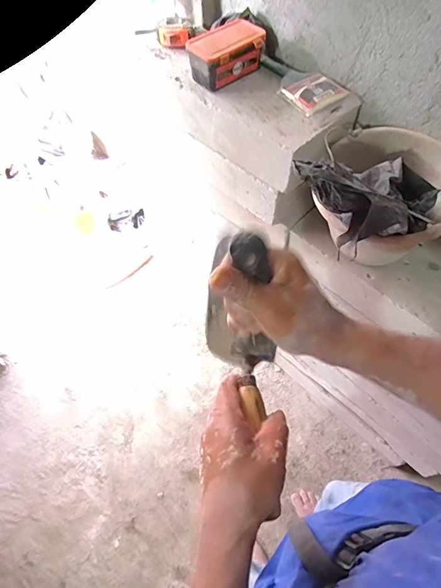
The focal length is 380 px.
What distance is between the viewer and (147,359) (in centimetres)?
140.5

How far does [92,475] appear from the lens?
122.7 centimetres

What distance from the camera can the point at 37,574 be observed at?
1101 mm

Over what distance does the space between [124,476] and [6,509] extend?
0.372 m

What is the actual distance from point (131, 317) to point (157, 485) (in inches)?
24.07

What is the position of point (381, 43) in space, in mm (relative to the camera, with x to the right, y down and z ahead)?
(271, -423, 643)

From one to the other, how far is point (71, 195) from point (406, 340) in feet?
5.270

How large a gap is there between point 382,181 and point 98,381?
117.9 centimetres

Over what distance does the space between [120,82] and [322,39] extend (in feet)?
5.242

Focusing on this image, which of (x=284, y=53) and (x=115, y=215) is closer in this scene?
(x=284, y=53)

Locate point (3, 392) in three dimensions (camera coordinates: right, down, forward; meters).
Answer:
(-0.788, 0.359, 1.381)

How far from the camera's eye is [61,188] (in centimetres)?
161.2

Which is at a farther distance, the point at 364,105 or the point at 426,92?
the point at 364,105

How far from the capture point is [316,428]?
127.2 centimetres

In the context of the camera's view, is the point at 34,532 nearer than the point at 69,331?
Yes

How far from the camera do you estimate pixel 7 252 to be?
157.6 cm

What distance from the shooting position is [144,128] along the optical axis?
1.897 m

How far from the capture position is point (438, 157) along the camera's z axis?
2.214ft

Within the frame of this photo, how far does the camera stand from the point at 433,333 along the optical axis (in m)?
0.688

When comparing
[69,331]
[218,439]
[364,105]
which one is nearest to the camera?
[218,439]

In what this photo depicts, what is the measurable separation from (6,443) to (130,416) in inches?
16.68

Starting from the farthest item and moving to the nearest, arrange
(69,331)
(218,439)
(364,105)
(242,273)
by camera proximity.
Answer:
(69,331)
(364,105)
(218,439)
(242,273)

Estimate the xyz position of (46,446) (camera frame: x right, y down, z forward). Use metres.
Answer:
(-0.587, 0.515, 1.284)
